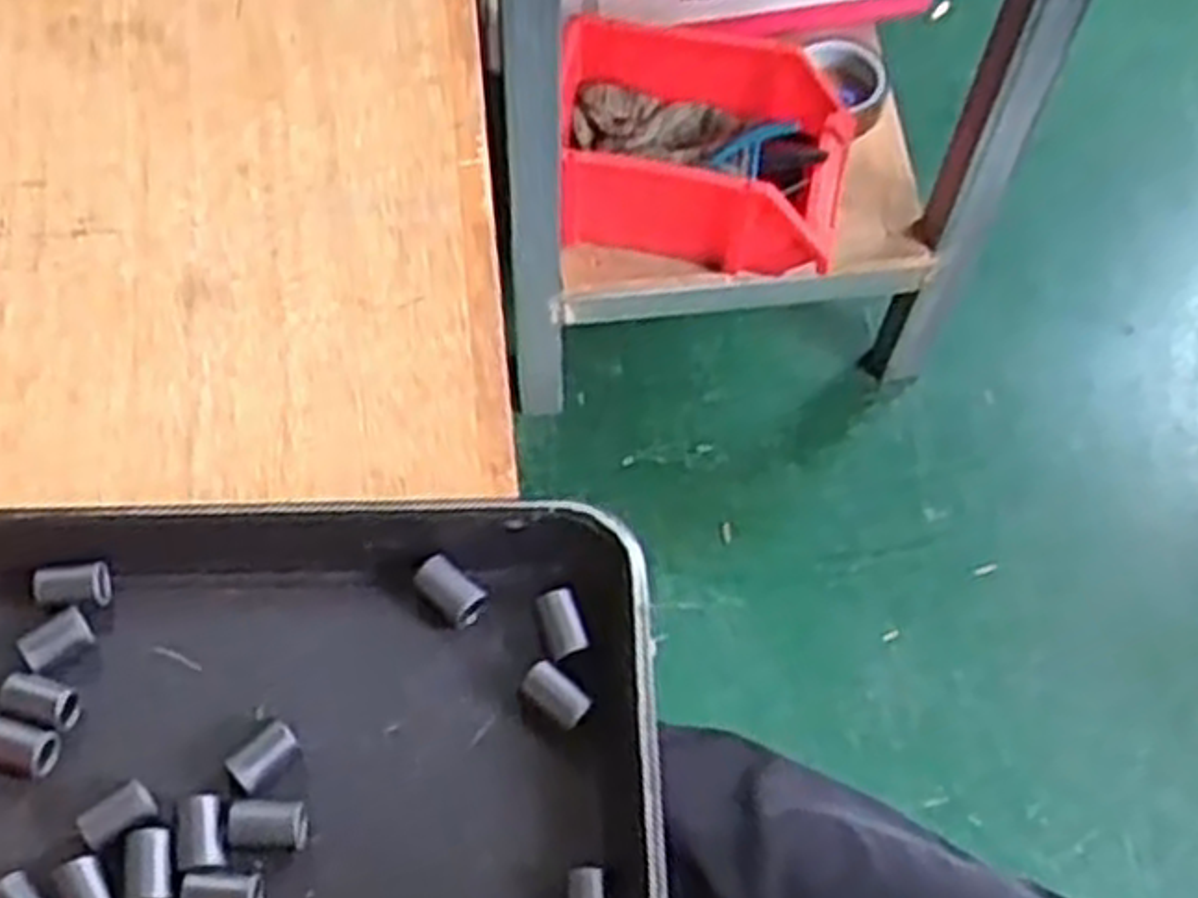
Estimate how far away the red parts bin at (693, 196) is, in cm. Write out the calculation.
Edges: (563, 134), (855, 134)
Physical size: about 23.8 cm
Size in the image = 855 - 563 = 292 px
Focal length: about 1330 px
Distance = focal length * physical size / size in the image = 1330 * 23.8 / 292 = 108.4 cm
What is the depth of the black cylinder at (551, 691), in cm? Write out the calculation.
Edges: (527, 671), (582, 720)
Physical size: about 2.1 cm
Size in the image = sqrt((582 - 527)^2 + (720 - 671)^2) = 74 px
Distance = focal length * physical size / size in the image = 1330 * 2.1 / 74 = 37.7 cm
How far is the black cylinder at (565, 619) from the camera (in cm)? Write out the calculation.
Edges: (549, 590), (571, 656)
Physical size: about 2.0 cm
Size in the image = sqrt((571 - 549)^2 + (656 - 590)^2) = 70 px
Distance = focal length * physical size / size in the image = 1330 * 2.0 / 70 = 38.0 cm
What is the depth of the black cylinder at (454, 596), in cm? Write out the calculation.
Edges: (418, 565), (478, 617)
Physical size: about 2.4 cm
Size in the image = sqrt((478 - 418)^2 + (617 - 565)^2) = 79 px
Distance = focal length * physical size / size in the image = 1330 * 2.4 / 79 = 40.4 cm
